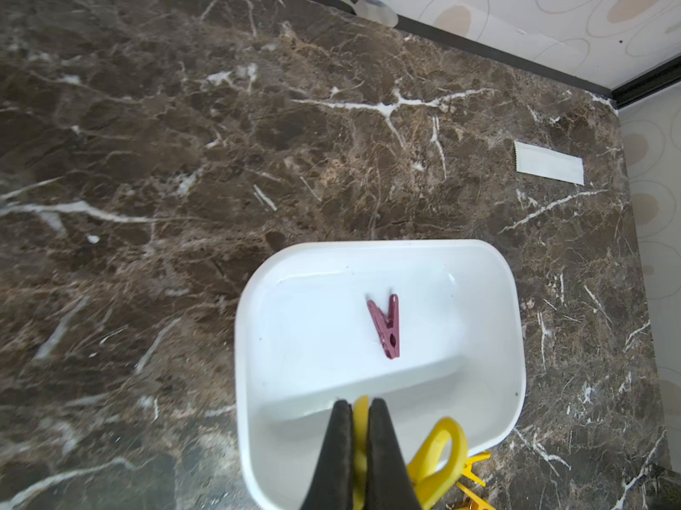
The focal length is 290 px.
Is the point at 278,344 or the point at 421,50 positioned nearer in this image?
the point at 278,344

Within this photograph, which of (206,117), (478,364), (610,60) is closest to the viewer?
(206,117)

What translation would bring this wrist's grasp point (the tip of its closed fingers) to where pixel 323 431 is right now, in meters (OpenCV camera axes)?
(-0.019, 0.085, 0.140)

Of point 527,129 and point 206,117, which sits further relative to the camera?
point 527,129

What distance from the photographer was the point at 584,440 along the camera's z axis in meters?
0.37

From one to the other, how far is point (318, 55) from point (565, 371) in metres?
0.47

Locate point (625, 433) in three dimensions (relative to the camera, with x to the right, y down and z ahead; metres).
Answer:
(0.430, 0.252, 0.404)

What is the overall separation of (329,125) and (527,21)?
0.33 metres

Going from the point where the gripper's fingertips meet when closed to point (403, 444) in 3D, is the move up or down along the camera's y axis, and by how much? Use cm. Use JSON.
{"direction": "down", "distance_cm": 9.2}

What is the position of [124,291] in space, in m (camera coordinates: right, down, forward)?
(-0.150, 0.024, 0.208)

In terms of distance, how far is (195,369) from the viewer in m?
0.22

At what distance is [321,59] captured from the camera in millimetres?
282

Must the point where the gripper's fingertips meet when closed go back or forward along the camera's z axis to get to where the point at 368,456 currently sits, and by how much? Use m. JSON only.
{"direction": "back", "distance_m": 0.024}

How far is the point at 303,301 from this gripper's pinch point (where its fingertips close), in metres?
0.16

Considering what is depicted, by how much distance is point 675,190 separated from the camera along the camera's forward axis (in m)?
0.48

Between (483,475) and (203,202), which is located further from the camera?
(483,475)

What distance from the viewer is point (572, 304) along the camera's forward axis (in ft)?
1.28

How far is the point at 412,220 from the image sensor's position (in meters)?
0.30

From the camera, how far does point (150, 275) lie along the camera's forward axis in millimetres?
215

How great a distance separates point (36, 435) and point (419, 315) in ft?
0.95

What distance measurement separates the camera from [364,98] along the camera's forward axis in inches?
11.63

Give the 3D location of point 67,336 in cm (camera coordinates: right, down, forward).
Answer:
(-17.6, 5.0, 19.5)

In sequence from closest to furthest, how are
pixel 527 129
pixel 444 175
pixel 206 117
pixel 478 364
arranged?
pixel 206 117
pixel 478 364
pixel 444 175
pixel 527 129

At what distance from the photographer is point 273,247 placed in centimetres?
24.7

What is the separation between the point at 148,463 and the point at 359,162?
11.00 inches

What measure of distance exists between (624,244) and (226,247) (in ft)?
2.01

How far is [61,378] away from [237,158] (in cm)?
18.3
